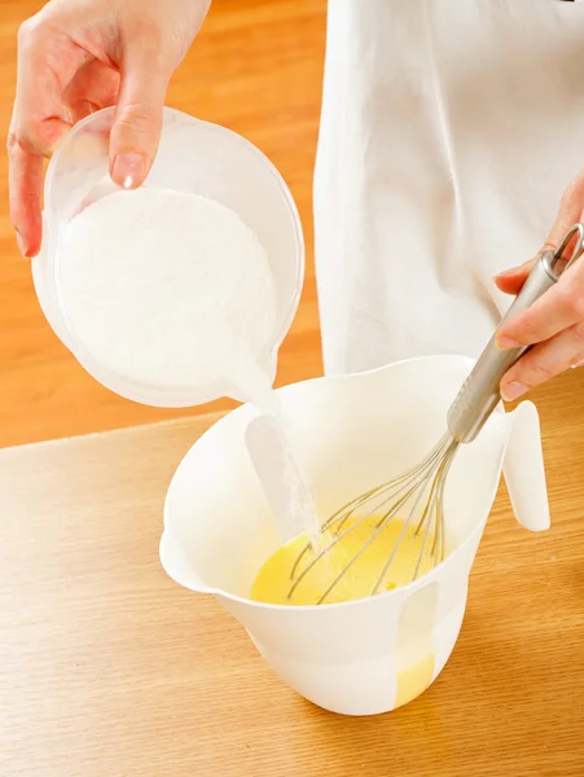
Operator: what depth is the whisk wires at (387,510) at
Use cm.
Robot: 83.0 cm
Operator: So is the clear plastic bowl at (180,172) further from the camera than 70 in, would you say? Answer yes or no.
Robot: No
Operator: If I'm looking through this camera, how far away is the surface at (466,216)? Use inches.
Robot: 38.8 in
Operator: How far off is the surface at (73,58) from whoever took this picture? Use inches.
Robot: 30.7 in
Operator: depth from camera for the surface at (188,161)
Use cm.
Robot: 75.9 cm
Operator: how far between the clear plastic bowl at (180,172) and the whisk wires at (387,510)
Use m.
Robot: 0.205 m
